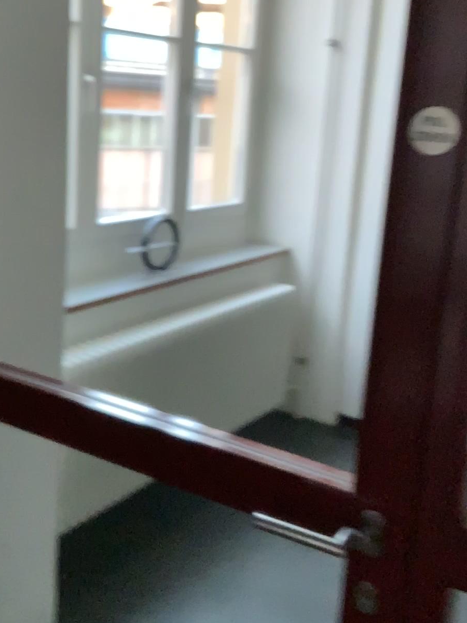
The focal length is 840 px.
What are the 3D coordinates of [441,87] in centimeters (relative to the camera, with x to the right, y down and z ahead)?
(26, -28, 103)

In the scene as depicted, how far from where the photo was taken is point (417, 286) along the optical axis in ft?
3.59

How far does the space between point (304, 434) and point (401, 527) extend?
2.89 meters

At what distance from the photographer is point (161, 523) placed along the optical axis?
3.17m

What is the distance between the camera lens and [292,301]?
420cm

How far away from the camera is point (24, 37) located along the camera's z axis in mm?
1999

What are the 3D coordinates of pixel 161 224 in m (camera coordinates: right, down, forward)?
(-0.31, -0.38, 3.61)

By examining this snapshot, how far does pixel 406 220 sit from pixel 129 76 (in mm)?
3676

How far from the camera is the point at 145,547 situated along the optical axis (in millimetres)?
3027

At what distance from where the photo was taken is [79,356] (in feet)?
9.23

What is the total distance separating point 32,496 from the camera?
2.41 m

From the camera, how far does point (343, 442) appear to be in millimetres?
3908

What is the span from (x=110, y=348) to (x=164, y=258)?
2.60 feet

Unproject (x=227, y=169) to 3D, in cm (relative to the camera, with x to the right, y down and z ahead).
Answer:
(-3, -69, 407)

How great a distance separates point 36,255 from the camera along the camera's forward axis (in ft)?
7.16

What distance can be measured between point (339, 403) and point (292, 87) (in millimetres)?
1544
